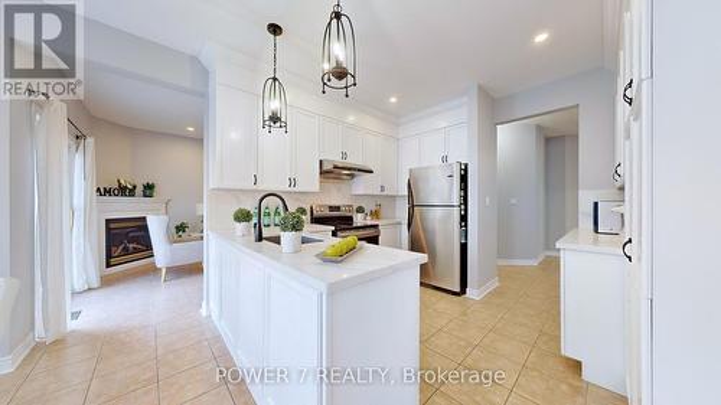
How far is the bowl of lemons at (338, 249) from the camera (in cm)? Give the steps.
Edge pixels: (321, 261), (357, 237)
True size ≈ 21.0 cm
Size in the image = √((357 - 321)² + (261 - 237)²) = 43 px
Focal length ≈ 240 px
Depth = focal length × true size / size in the image = 240 × 21.0 / 43 = 117.2 cm
